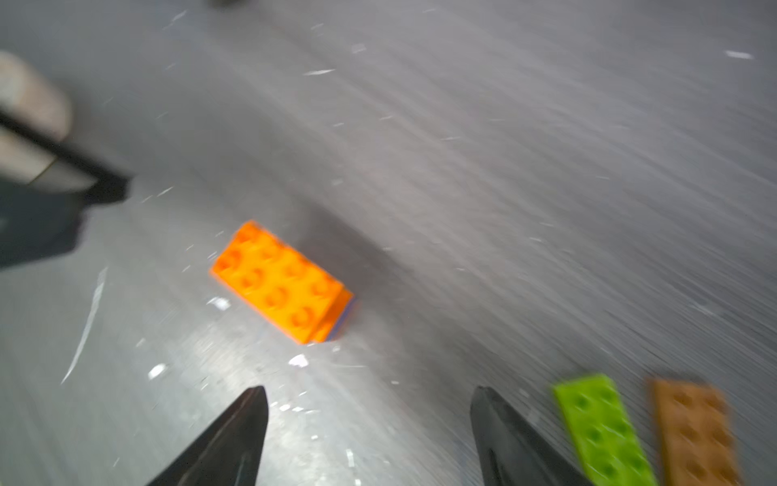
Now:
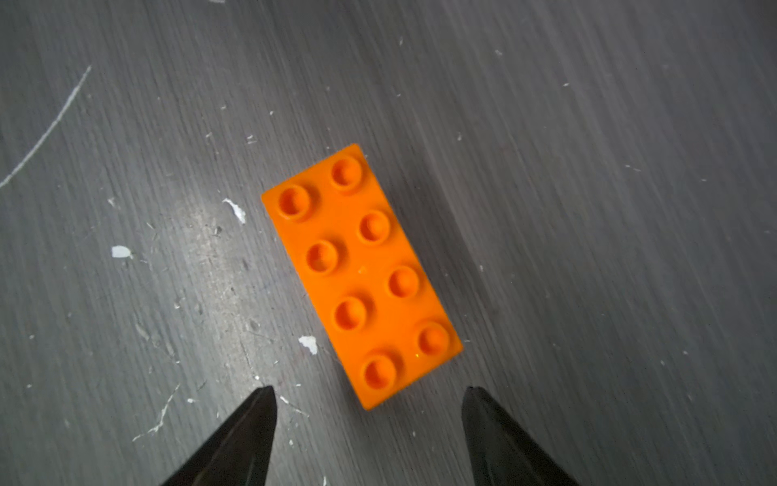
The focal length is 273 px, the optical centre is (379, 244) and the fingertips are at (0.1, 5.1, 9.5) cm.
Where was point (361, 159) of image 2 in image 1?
[254, 225]
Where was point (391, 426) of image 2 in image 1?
[375, 385]
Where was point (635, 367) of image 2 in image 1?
[520, 252]
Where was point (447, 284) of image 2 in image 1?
[370, 271]
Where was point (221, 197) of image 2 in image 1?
[207, 301]
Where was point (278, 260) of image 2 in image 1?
[257, 319]
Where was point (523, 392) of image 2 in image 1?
[453, 310]
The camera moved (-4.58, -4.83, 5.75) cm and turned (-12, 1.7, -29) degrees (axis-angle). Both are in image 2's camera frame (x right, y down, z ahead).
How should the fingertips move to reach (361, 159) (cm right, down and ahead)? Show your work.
In image 1: (254, 225)
Lens distortion: small
With the camera's turn undone = (254, 225) rotated by (12, -1.7, 29) degrees = (278, 101)
Parallax in x = 278 - 361 = -83 px
Pixels from centre = 278 - 379 = -101 px
Depth = (focal length * move right - pixels from centre * move ahead) / parallax = (273 * (-4.58) - (-101) * 5.75) / (-83) = (-1250.34 - (-580.75)) / (-83) = -669.59 / (-83) = 8.1 cm
Right of the camera ~ -0.5 cm
Down from the camera ~ -2.3 cm
From the fingertips = (right, down, depth) - fingertips = (-0.5, -2.3, 8.1) - (0.1, 5.1, 9.5) = (-0.6, -7.4, -1.4) cm
Between the fingers? no
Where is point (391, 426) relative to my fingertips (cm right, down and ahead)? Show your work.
In image 1: (375, 385)
Lens distortion: small
With the camera's turn undone = (375, 385) rotated by (12, -1.7, 29) degrees = (318, 302)
Parallax in y = 302 - 426 = -124 px
Pixels from centre = 302 - 244 = 58 px
Depth = (focal length * move down - pixels from centre * move ahead) / parallax = (273 * (-4.83) - 58 * 5.75) / (-124) = (-1318.59 - 333.5) / (-124) = -1652.09 / (-124) = 13.3 cm
Right of the camera ~ 0.6 cm
Down from the camera ~ 8.3 cm
From the fingertips = (right, down, depth) - fingertips = (0.6, 8.3, 13.3) - (0.1, 5.1, 9.5) = (0.5, 3.2, 3.8) cm
Between the fingers? no
